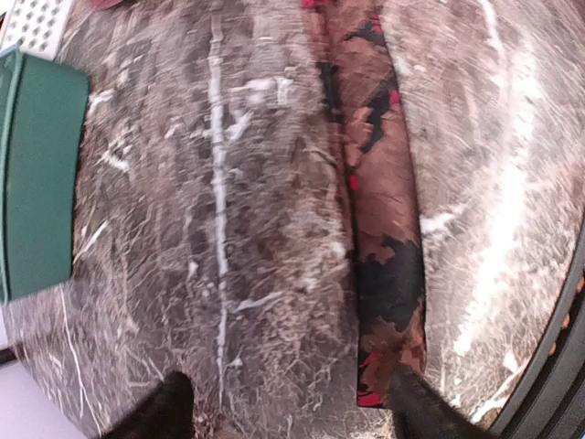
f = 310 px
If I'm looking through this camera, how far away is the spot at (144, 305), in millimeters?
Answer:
229 mm
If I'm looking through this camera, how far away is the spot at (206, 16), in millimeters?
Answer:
185 mm
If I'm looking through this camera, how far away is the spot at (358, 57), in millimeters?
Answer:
137 mm
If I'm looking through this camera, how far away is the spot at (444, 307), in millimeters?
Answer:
145 mm
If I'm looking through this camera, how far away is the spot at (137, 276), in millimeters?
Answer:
229 mm
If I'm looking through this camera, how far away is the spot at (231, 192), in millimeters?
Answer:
187 mm
